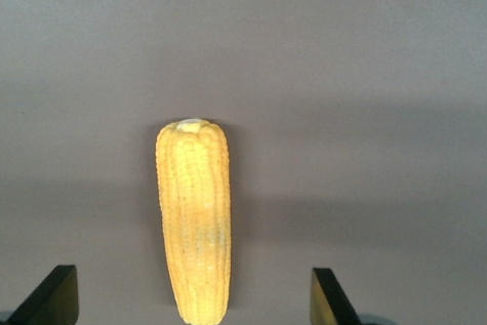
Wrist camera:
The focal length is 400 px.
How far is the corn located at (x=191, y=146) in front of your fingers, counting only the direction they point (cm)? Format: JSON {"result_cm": 9.6}
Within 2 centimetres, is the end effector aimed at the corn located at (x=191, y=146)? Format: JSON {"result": false}
